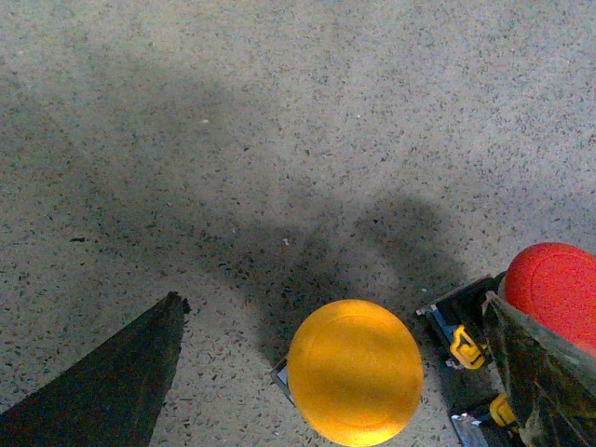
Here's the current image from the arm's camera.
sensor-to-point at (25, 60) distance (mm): 224
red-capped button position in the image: (556, 291)
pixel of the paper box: Can't see any paper box.
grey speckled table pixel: (279, 121)
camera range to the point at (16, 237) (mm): 181
